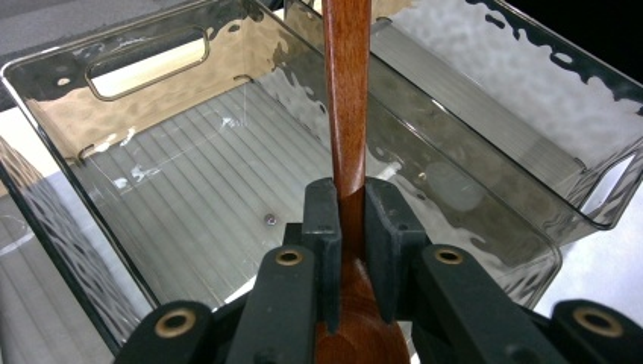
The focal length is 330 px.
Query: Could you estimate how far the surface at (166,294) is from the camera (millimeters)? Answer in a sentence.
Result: Measured from the camera, the surface at (166,294) is 191 mm away.
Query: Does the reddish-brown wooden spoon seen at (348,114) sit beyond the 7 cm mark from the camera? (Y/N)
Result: Y
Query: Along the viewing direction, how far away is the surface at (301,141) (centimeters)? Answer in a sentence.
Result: The surface at (301,141) appears at a camera distance of 26.4 cm.
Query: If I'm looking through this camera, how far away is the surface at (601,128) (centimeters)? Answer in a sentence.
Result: Along the camera's viewing axis, the surface at (601,128) is 26.9 cm out.
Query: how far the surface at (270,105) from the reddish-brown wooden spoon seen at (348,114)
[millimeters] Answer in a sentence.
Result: The surface at (270,105) and the reddish-brown wooden spoon seen at (348,114) sit about 201 mm from each other.
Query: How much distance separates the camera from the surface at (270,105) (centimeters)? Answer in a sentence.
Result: The camera is separated from the surface at (270,105) by 27.9 cm.
